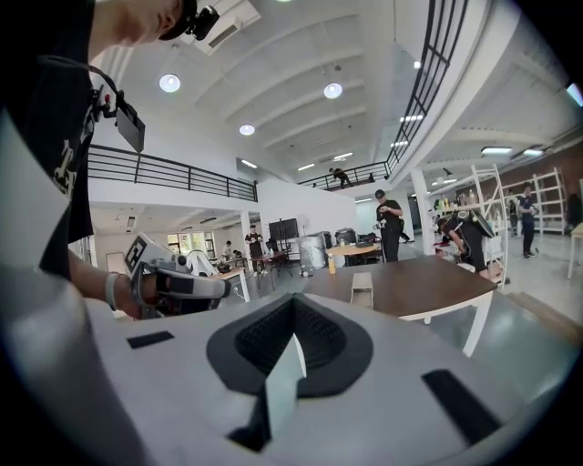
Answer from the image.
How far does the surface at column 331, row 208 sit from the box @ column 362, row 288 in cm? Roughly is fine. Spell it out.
Three hundred ninety-seven centimetres
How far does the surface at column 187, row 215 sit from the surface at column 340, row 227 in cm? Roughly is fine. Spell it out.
Five hundred sixty-eight centimetres
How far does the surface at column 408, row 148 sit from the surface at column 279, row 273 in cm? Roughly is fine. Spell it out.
Four hundred seventy-nine centimetres
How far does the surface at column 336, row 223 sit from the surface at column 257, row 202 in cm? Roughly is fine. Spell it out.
Three hundred thirty-five centimetres
